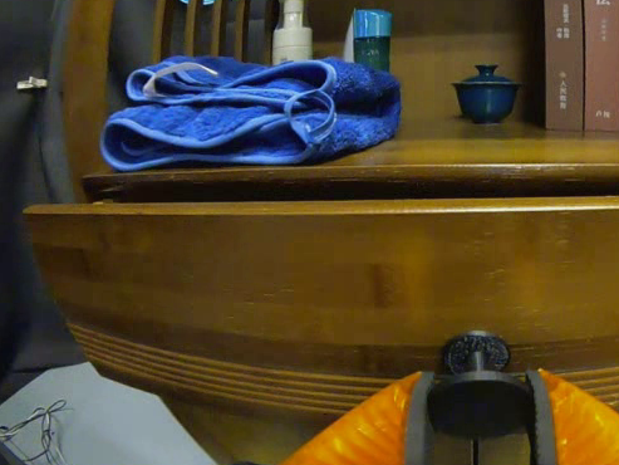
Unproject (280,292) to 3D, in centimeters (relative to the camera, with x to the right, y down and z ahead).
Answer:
(-1.3, 2.7, 16.5)

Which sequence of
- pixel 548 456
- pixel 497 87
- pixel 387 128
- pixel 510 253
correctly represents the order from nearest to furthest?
pixel 548 456 → pixel 510 253 → pixel 387 128 → pixel 497 87

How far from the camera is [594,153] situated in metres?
0.17

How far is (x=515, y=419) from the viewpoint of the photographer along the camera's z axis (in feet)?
0.35

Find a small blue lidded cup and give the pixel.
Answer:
(486, 94)

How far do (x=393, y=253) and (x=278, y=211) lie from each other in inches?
1.85

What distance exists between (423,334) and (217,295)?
9.0 cm

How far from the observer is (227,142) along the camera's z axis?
8.76 inches

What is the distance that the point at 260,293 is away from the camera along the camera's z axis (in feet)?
0.56

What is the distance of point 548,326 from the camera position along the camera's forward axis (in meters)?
0.13

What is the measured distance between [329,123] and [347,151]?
0.113 feet

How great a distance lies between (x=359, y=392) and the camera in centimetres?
17.1

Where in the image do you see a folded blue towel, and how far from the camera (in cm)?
[251, 113], 21.7 cm

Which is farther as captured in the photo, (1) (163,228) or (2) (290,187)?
(2) (290,187)

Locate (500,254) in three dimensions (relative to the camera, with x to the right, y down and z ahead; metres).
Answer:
(0.065, 0.009, 0.131)

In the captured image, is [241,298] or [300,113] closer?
[241,298]

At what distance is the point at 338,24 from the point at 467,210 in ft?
1.51

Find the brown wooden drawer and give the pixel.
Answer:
(462, 268)

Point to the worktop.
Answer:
(550, 152)

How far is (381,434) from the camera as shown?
102 millimetres

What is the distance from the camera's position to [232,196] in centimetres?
22.4
